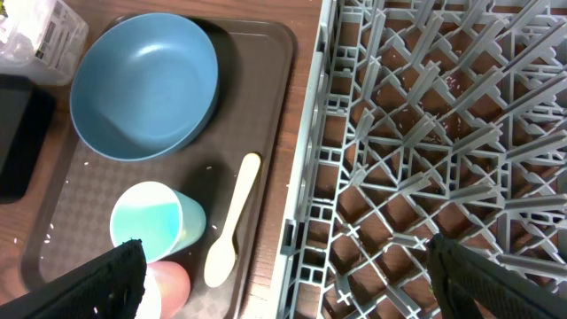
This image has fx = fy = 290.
left or right of the gripper, the dishwasher rack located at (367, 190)? Reply in plain English.
Right for the dishwasher rack.

To grab the brown tray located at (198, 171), do I steer left or right? Reply in plain English.
The brown tray? left.

Still short of the dishwasher rack after the jaws advance 27 centimeters straight ahead? Write 1 for yes and 0 for no.
0

Going 50 centimeters along the direction the fingers point: short of the brown tray still? Write 1 for yes and 0 for no.
0

